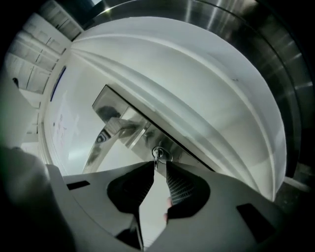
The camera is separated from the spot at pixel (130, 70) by 11 centimetres.
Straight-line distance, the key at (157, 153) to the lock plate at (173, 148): 3 centimetres.
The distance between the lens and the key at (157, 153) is 12 centimetres.
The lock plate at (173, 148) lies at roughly 12 centimetres from the camera.
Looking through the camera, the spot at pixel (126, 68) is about 11 centimetres away.
